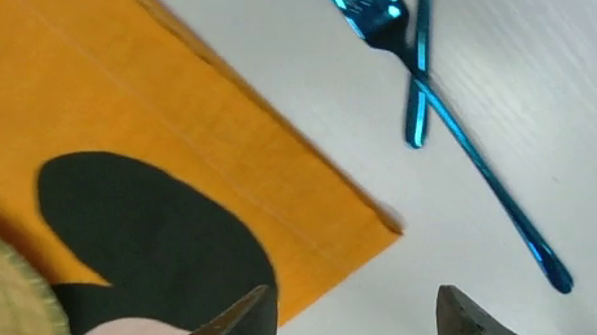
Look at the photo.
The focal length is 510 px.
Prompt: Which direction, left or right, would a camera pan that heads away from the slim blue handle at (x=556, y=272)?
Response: left

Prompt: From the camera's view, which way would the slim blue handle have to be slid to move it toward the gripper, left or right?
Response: left

